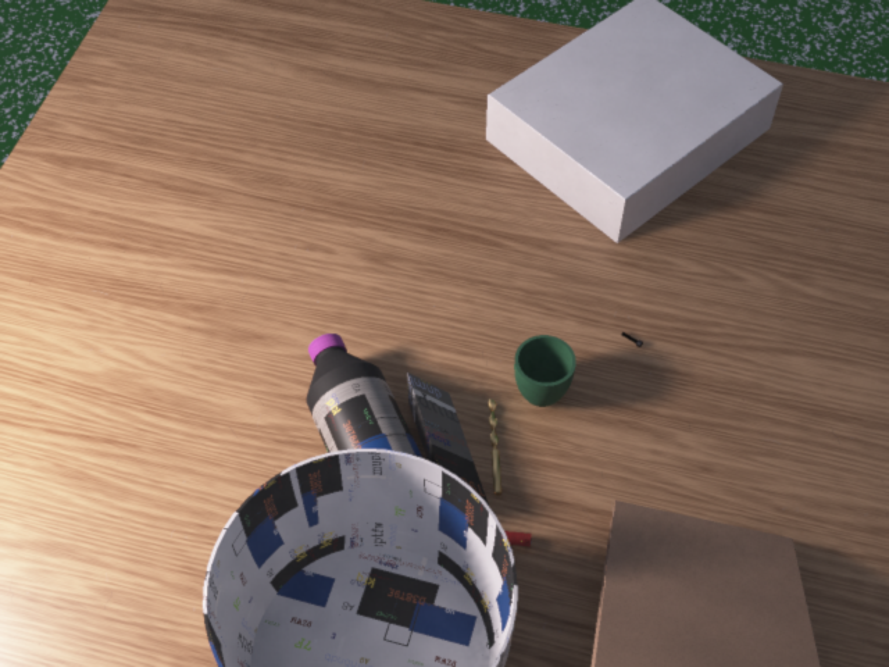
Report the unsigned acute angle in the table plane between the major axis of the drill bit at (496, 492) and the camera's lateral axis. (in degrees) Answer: 88
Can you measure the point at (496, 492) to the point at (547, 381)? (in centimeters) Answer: 11
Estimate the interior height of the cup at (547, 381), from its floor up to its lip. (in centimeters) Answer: 4
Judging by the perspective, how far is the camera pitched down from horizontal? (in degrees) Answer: 55
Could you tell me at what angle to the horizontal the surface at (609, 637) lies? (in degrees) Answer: 39
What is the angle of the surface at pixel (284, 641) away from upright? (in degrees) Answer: 90
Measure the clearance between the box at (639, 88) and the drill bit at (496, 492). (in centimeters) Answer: 21
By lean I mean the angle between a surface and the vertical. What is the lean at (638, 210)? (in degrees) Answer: 0
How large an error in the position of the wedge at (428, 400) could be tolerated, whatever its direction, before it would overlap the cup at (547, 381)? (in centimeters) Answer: 6
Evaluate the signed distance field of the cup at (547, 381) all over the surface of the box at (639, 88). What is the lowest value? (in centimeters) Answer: 15
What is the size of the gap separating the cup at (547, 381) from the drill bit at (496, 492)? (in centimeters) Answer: 2
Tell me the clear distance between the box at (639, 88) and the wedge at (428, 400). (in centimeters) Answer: 23
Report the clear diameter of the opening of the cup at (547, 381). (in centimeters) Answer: 4
